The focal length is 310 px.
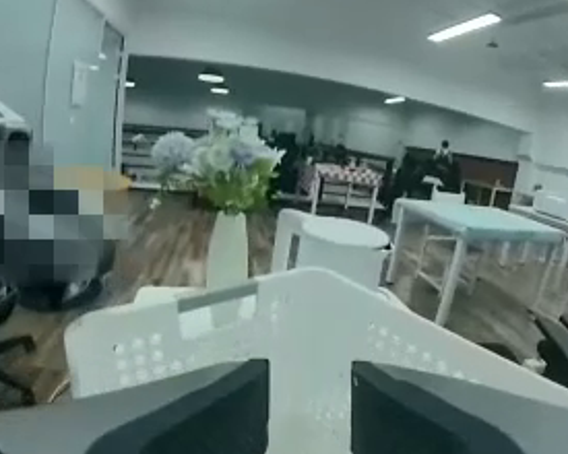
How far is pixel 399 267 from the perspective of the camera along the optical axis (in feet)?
10.258

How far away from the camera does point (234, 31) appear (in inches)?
170.21

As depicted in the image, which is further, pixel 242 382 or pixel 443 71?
pixel 443 71

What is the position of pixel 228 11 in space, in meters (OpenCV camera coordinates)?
(-0.911, -3.333, 4.218)

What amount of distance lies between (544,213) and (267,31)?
4.588m

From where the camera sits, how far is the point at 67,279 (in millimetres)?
152

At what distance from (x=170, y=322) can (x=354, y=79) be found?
524.6 centimetres

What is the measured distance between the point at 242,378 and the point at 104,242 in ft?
0.367

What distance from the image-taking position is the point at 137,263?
254.0 cm

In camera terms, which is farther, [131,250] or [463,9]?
[463,9]

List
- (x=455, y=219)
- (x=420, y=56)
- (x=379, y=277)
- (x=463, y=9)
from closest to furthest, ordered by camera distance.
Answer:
(x=379, y=277)
(x=455, y=219)
(x=463, y=9)
(x=420, y=56)

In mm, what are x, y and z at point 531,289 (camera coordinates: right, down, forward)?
(2644, 718, 2781)

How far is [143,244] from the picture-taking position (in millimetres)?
2918

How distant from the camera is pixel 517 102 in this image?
505.0cm

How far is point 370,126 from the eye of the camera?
5.357 m

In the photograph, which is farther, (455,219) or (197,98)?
(197,98)

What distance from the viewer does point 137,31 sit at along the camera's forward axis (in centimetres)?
411.5

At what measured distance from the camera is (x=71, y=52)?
2621 millimetres

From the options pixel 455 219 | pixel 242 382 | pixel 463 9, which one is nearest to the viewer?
pixel 242 382

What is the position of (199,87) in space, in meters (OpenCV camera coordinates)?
(-1.529, -2.455, 5.177)

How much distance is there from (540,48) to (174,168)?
632.1 centimetres

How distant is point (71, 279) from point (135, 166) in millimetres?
5390

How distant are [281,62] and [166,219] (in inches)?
116.62
